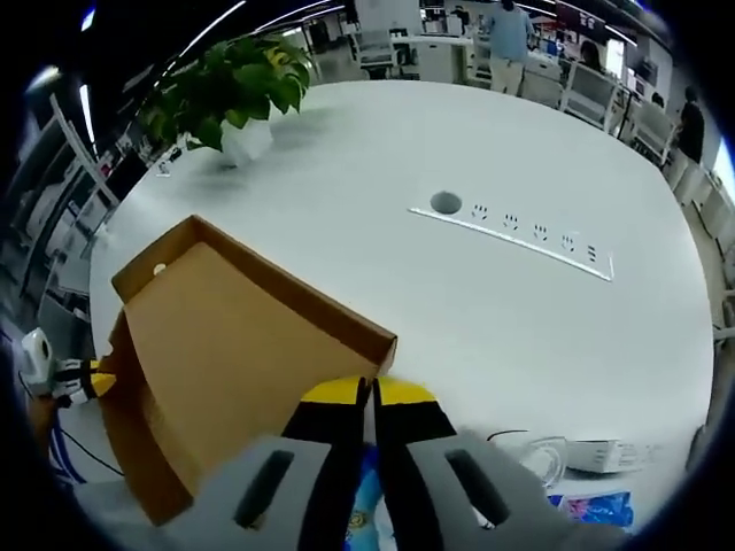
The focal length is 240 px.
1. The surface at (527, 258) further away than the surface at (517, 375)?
Yep.
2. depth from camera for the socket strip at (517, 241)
243 millimeters.
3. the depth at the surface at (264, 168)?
431 millimeters.
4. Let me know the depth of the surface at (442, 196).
297 millimeters.
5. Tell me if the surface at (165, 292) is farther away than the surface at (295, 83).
Nope.
